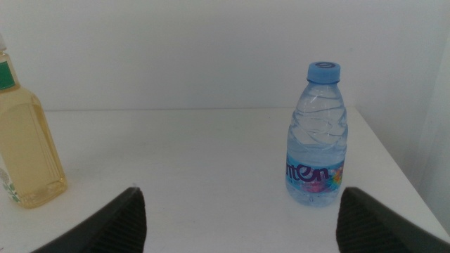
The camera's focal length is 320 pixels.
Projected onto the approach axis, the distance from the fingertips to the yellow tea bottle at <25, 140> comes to 23.2 centimeters.
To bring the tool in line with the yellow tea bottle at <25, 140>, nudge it left.
